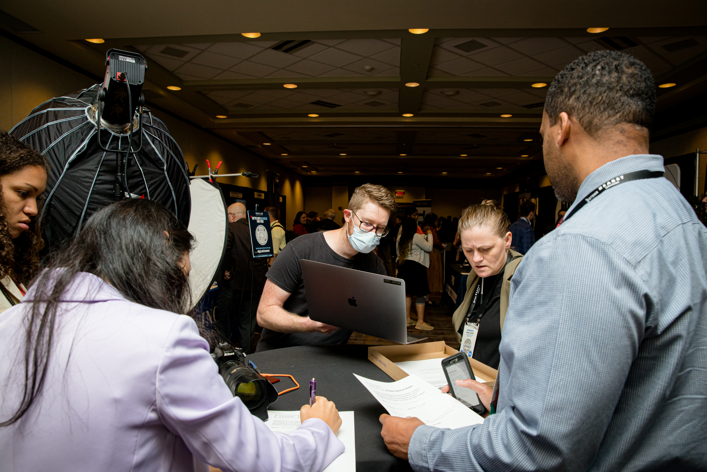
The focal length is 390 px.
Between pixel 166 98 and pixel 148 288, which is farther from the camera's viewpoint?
pixel 166 98

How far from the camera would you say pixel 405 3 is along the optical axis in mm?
3268

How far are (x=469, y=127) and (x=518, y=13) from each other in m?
4.13

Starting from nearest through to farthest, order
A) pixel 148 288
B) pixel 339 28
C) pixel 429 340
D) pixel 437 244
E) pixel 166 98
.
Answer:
pixel 148 288 < pixel 339 28 < pixel 429 340 < pixel 166 98 < pixel 437 244

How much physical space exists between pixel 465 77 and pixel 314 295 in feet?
15.0

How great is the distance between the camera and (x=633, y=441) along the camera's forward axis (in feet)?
2.17

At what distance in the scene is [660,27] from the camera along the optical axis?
369cm

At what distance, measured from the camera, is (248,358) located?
1.61 m

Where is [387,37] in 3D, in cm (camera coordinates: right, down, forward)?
(34, -201, 396)

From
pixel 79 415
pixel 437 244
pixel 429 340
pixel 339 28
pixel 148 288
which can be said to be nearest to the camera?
pixel 79 415

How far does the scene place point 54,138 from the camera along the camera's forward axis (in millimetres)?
1106

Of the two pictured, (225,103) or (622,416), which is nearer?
(622,416)

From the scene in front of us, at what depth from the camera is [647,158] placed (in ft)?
2.32

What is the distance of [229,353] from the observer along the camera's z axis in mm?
1206

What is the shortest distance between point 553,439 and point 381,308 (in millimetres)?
764

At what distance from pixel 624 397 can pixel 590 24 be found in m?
4.01

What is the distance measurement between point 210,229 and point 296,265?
731 mm

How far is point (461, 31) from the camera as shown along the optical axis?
3.79 m

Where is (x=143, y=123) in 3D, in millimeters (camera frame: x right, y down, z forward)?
(-692, -371, 1285)

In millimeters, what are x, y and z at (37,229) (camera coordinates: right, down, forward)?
(-1007, -21, 1238)

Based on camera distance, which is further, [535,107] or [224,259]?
[535,107]

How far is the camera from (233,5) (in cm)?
330

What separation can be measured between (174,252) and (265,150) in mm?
9798
